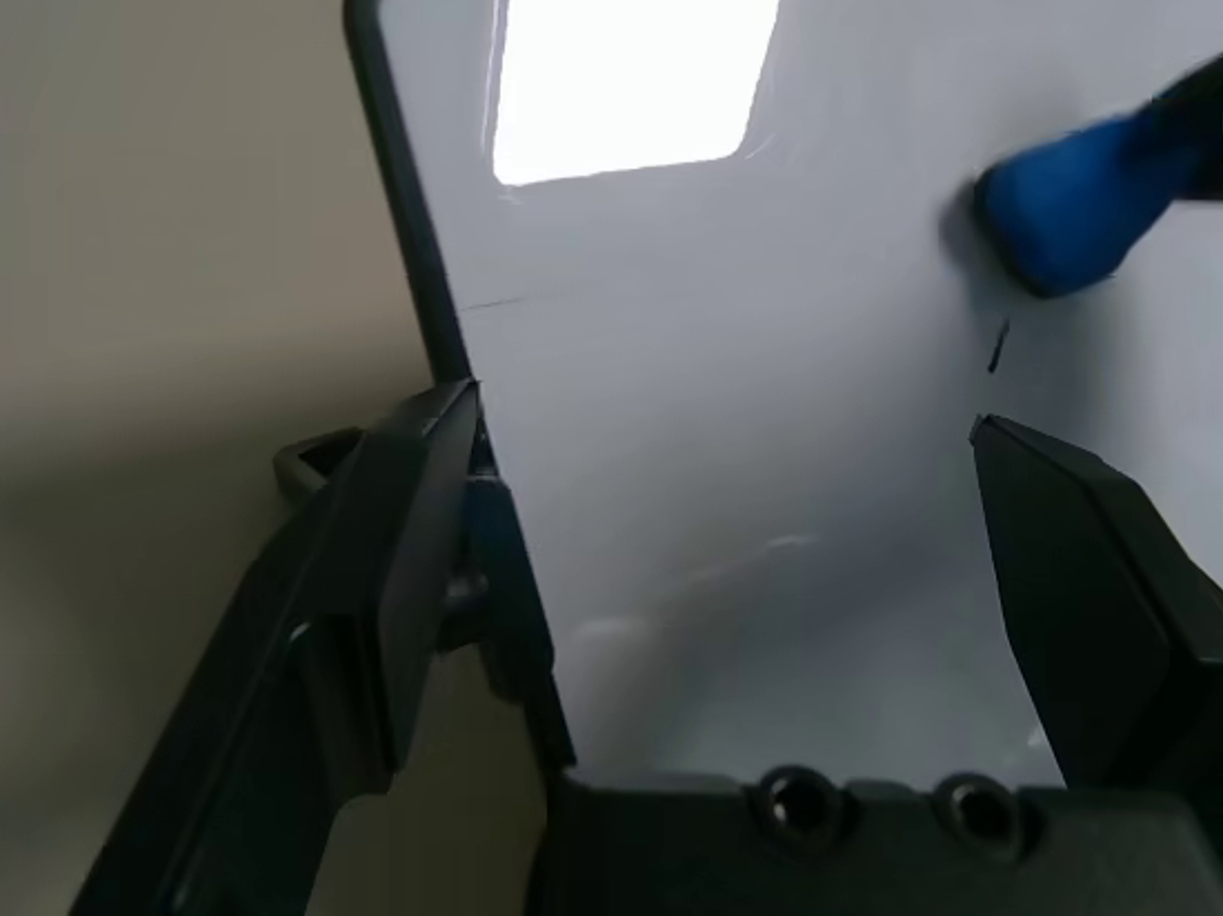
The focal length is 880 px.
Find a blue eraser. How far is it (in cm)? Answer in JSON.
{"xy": [1066, 205], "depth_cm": 17.9}
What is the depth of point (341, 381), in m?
0.243
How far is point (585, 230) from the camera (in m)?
0.133
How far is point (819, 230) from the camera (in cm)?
15.8
